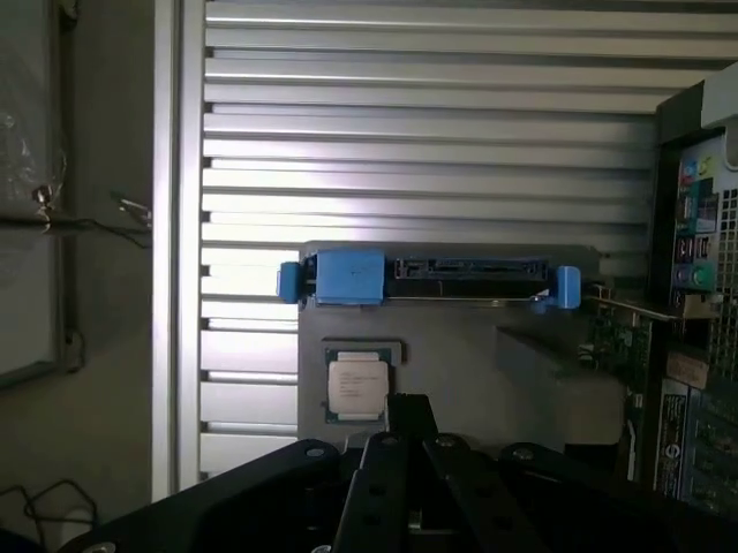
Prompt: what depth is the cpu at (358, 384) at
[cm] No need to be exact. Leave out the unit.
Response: 32

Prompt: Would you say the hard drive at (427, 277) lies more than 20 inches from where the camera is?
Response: Nope.

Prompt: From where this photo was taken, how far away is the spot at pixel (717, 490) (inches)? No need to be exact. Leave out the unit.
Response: 11

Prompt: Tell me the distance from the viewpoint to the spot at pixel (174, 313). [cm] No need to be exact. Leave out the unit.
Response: 34

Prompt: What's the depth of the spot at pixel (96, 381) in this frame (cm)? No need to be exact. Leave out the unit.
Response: 119

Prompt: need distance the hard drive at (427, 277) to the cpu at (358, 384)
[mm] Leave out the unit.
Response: 161

